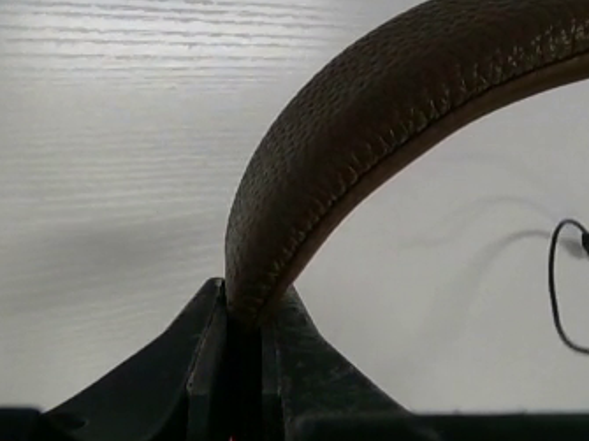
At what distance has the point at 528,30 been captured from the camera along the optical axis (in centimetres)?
10.1

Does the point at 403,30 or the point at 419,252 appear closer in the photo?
the point at 403,30

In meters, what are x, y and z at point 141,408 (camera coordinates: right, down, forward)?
(-0.018, 0.022, 0.079)

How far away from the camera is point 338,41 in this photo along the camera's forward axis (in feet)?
1.079

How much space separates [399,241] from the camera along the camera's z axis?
0.350 meters

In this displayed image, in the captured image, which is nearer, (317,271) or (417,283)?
(317,271)

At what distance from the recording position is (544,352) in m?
0.403

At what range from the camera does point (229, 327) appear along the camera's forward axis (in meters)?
0.116

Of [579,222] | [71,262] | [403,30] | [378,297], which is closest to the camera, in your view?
[403,30]

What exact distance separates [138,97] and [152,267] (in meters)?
0.071

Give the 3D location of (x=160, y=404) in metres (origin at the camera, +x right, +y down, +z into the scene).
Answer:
(-0.016, 0.022, 0.081)

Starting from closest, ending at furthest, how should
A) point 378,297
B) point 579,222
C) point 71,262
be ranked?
point 71,262
point 378,297
point 579,222

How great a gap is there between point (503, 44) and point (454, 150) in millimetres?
271

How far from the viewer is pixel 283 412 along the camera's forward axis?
76mm

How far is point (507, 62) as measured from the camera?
0.100m

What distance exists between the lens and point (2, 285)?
0.260 m

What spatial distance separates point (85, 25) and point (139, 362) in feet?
0.690

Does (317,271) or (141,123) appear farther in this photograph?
(317,271)

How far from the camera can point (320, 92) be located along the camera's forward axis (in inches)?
4.52

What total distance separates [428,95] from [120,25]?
0.683ft

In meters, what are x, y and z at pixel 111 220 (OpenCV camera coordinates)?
(-0.075, 0.000, 0.279)

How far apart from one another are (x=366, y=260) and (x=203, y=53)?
4.99 inches

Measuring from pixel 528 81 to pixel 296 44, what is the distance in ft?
0.750
